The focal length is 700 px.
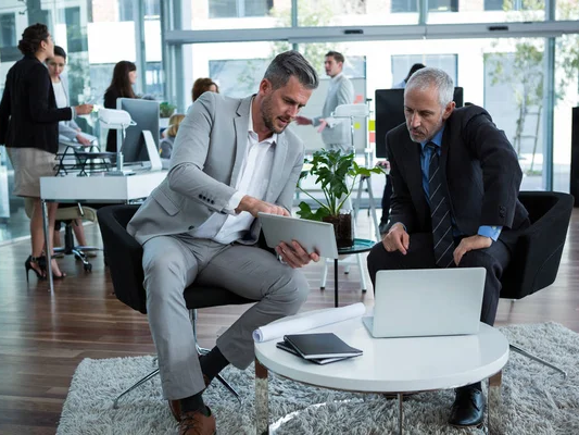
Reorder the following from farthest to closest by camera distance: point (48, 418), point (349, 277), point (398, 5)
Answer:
point (398, 5), point (349, 277), point (48, 418)

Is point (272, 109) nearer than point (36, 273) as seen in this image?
Yes

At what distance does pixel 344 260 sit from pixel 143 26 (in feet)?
18.7

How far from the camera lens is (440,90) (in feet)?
8.73

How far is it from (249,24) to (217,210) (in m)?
7.72

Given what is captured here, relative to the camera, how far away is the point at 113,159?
17.6ft

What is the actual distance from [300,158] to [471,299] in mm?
1061

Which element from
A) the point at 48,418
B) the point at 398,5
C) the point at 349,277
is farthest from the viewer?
the point at 398,5

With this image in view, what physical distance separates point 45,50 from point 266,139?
2.73 meters

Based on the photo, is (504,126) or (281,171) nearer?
(281,171)

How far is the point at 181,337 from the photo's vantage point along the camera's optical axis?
2234 millimetres

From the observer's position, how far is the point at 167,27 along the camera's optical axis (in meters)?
9.82

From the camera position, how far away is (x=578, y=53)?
372 inches

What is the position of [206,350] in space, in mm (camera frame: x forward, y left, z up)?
(3197, 378, -609)

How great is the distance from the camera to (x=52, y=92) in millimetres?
4843

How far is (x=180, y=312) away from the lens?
2.28 meters

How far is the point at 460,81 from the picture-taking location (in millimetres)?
9779

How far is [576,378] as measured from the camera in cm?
279

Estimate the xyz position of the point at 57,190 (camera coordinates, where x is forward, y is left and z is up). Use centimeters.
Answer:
(435, 145, 17)

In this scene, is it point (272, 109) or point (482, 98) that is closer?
point (272, 109)

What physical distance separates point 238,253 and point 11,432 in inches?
39.5

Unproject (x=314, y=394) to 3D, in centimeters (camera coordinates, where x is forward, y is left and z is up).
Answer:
(267, -10, -67)

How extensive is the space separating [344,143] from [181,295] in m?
5.81
